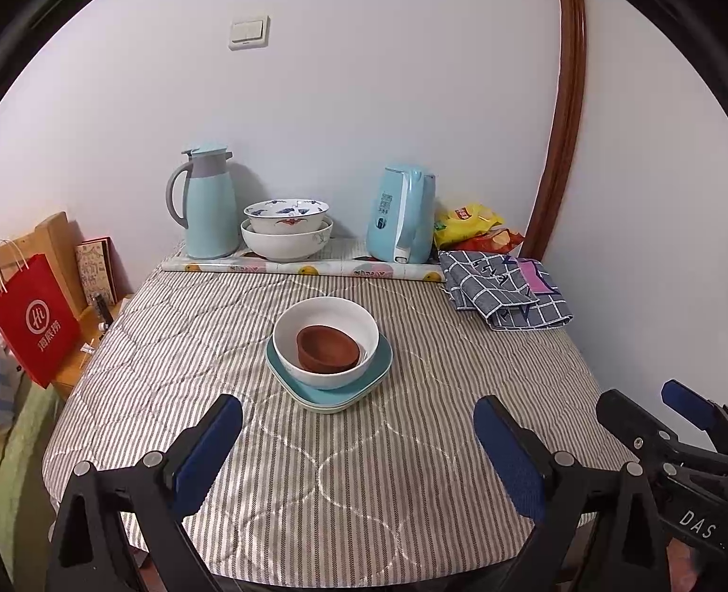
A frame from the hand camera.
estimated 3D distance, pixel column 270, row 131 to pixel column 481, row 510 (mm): 768
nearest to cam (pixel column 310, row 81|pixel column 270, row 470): pixel column 270, row 470
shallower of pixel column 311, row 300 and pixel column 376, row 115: pixel column 311, row 300
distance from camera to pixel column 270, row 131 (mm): 560
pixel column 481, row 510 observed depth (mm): 230
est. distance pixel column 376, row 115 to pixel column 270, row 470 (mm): 684
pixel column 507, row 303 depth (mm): 463
